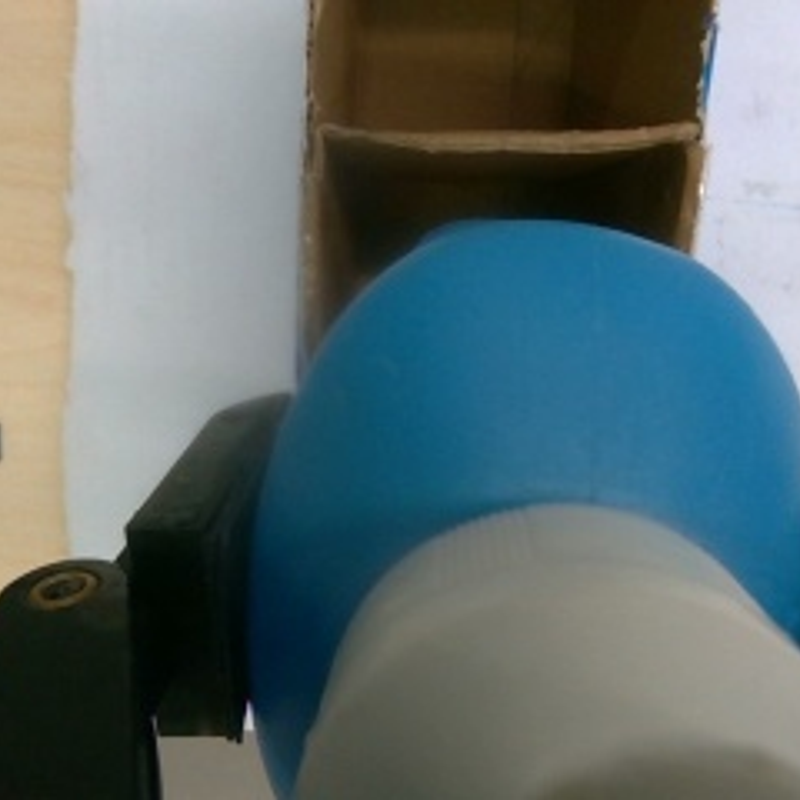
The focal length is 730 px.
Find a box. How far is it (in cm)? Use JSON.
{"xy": [501, 108], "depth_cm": 32.8}
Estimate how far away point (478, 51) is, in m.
0.33
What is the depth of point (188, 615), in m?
0.07
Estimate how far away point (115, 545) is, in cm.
37.6
